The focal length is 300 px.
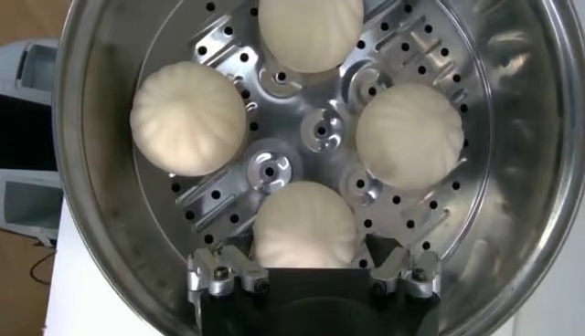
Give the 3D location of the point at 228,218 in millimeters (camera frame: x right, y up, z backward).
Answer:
(-50, -35, -228)

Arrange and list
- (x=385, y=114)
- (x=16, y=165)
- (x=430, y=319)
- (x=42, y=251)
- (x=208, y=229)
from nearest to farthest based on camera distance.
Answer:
1. (x=430, y=319)
2. (x=385, y=114)
3. (x=208, y=229)
4. (x=16, y=165)
5. (x=42, y=251)

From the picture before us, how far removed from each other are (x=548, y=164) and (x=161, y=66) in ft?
0.845

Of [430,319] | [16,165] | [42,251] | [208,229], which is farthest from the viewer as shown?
[42,251]

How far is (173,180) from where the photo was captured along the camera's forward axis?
221mm

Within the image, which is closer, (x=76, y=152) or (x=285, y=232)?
(x=76, y=152)

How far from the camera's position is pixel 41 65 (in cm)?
85.8

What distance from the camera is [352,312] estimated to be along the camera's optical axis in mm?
127

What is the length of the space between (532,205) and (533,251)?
2.7cm

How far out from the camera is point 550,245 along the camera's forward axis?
6.58 inches

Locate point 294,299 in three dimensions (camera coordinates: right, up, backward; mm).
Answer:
(-1, -58, -138)

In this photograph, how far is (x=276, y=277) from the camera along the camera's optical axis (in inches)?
6.09

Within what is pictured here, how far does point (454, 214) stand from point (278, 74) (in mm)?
174

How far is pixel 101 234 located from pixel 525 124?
26.0 centimetres

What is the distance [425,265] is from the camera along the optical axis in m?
0.161

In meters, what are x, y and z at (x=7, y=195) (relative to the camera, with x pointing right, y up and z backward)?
(-0.788, -0.066, -0.823)

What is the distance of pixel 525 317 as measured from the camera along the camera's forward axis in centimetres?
39.4

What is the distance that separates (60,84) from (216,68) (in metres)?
0.101

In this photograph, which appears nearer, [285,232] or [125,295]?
[125,295]

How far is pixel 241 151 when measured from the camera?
22.7 centimetres

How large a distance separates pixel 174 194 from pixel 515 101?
247mm

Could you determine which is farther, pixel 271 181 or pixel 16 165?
pixel 16 165

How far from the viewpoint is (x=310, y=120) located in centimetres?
23.1
